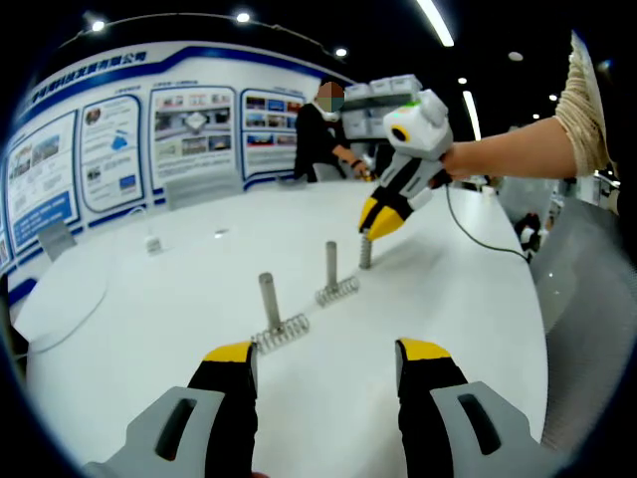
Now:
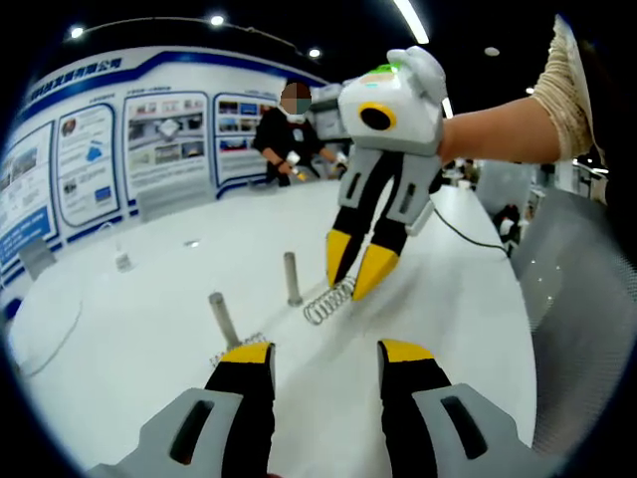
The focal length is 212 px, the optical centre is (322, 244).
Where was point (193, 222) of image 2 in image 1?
[223, 212]
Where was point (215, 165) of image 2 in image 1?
[242, 159]
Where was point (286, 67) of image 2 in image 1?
[312, 65]
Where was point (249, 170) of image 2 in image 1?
[276, 165]
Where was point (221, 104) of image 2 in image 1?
[248, 99]
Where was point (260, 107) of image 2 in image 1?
[287, 103]
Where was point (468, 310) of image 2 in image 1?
[489, 306]
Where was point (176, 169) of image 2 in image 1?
[203, 161]
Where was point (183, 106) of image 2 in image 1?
[210, 100]
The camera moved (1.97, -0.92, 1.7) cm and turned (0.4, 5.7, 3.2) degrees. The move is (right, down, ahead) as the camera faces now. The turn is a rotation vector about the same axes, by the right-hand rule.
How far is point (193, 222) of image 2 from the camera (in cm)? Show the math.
Match in image 1: (223, 212)
Lens distortion: too large to triangulate
Depth ≈ 61.3 cm
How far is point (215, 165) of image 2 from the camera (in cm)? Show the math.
Match in image 1: (242, 159)
Lens distortion: too large to triangulate
Depth ≈ 195.7 cm
